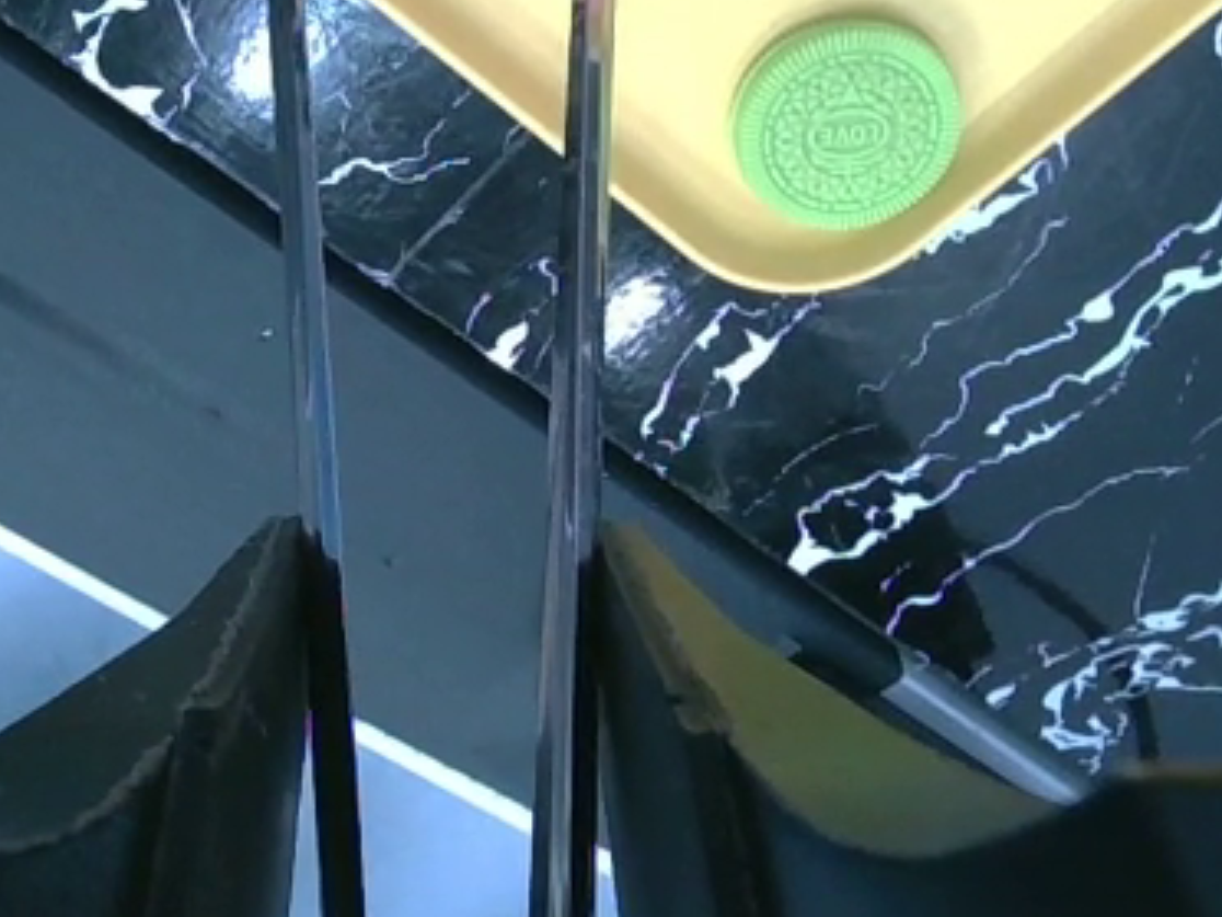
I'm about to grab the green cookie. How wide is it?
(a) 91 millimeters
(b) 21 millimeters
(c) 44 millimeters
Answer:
(c) 44 millimeters
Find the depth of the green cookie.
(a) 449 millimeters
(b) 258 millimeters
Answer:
(b) 258 millimeters
